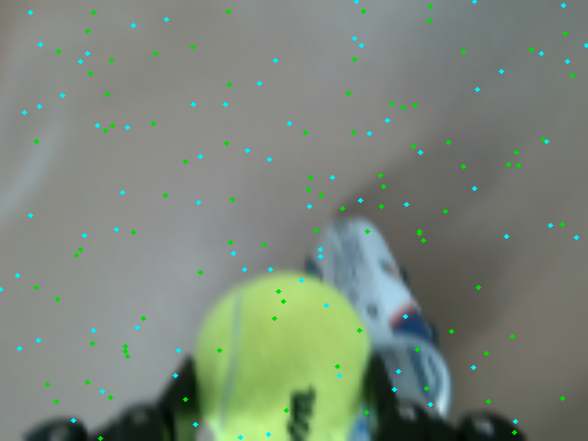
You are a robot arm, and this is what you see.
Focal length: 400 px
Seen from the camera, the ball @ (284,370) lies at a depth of 120 millimetres.
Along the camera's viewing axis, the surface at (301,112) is 379 millimetres out.
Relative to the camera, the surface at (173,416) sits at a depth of 118 millimetres.
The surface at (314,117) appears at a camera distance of 379 millimetres.
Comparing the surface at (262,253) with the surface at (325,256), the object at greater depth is the surface at (262,253).
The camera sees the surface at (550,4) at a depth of 331 millimetres.
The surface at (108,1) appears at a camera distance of 366 millimetres.
